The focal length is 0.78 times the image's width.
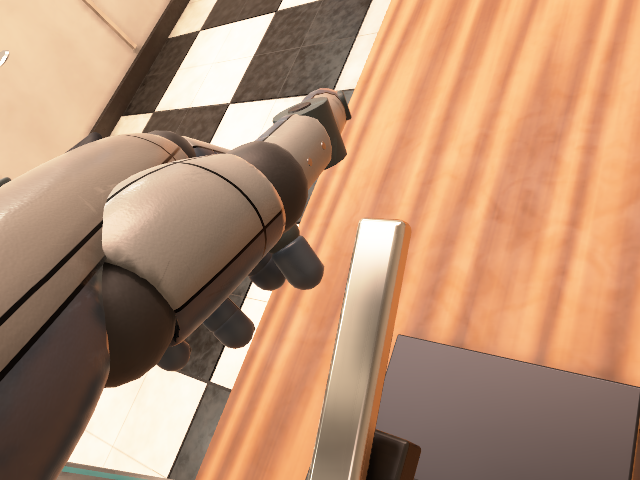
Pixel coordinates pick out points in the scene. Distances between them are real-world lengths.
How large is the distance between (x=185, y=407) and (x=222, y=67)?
1.724m

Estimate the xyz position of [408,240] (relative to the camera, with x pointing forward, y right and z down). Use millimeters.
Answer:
(225, 40, 0)

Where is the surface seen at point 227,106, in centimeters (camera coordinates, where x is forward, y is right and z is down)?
(237.5, -43.7, -63.1)

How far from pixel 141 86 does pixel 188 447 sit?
2212mm

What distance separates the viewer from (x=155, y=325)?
81mm

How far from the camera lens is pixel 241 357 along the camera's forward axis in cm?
160.1

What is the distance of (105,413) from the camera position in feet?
5.888

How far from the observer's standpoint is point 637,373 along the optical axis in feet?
1.200

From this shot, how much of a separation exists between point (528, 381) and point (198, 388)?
4.640ft

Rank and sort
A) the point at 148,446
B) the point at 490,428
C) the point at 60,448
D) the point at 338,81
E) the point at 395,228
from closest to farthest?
the point at 60,448 < the point at 395,228 < the point at 490,428 < the point at 148,446 < the point at 338,81

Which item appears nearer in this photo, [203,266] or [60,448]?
[60,448]

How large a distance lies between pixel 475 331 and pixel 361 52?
181.5 cm

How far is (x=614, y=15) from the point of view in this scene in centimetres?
52.7

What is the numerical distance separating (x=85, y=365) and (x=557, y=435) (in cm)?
37.2

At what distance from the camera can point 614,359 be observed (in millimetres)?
377

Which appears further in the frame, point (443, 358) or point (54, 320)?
point (443, 358)

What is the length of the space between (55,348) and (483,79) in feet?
1.943

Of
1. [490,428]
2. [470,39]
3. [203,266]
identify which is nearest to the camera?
[203,266]

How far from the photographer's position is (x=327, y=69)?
211.0 centimetres

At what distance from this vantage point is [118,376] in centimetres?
7.9

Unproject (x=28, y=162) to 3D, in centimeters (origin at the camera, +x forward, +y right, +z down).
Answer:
(256.7, -149.0, -39.6)

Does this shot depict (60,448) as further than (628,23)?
No

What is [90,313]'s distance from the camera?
7.1 centimetres
